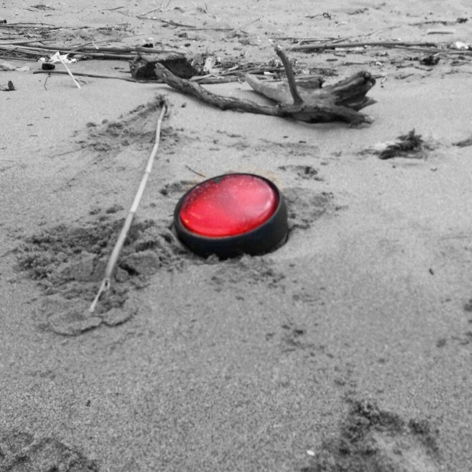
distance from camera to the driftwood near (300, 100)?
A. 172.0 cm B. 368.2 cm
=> A. 172.0 cm
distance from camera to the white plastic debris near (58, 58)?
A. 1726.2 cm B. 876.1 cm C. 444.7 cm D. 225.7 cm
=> D. 225.7 cm
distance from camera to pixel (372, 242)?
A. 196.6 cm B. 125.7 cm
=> B. 125.7 cm
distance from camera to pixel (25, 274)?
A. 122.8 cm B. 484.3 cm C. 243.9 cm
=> A. 122.8 cm
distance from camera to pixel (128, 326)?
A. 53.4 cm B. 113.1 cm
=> B. 113.1 cm
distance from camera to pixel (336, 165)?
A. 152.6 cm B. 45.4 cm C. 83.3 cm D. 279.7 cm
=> A. 152.6 cm
